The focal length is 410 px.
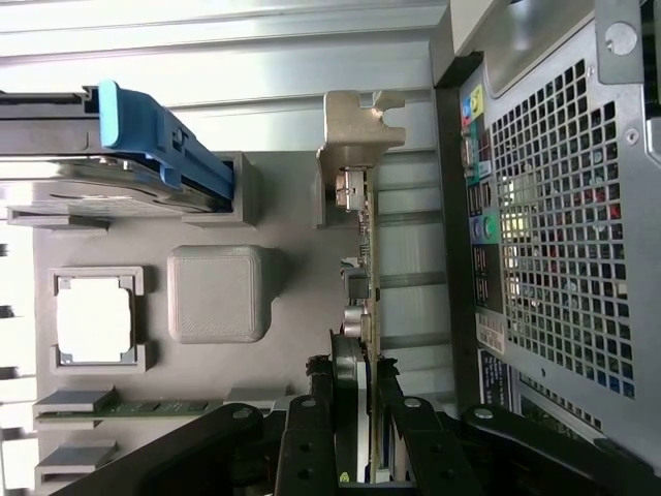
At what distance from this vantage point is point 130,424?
0.840 ft

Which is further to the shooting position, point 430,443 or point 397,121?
point 397,121

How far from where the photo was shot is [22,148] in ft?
0.352

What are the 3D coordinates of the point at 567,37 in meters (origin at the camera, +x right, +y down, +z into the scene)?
(0.084, -0.076, 0.142)

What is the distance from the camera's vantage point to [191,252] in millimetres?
118

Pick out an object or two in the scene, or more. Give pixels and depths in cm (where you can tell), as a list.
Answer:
- gpu (366, 258)
- blue clip (155, 141): 11.1 cm

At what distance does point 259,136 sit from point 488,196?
0.145 m

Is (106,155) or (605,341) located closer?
(106,155)

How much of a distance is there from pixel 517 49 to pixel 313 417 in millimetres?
201

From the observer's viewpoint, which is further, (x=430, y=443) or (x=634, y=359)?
(x=634, y=359)

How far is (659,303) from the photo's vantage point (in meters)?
0.111

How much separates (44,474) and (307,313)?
0.179 metres

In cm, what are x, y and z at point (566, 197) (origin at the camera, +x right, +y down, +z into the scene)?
(8.9, -2.1, 15.1)

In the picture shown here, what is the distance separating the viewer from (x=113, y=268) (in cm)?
24.4

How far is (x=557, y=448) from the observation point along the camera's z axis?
0.085 m

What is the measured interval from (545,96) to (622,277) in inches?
3.02

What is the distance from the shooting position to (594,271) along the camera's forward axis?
0.452 ft

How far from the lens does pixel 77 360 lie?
242 millimetres
